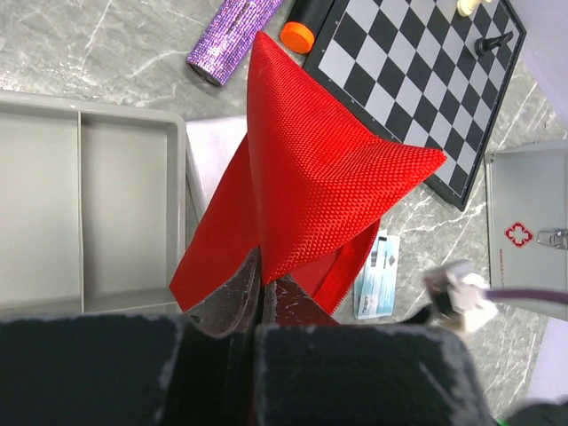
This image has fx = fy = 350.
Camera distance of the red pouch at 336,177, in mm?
About 111 mm.
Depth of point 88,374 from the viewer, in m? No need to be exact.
About 0.03 m.
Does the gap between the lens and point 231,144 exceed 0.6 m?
No.
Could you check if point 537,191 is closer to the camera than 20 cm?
No.
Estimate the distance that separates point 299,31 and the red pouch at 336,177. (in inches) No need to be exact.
About 10 in.
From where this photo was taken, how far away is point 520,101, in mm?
About 588 mm.
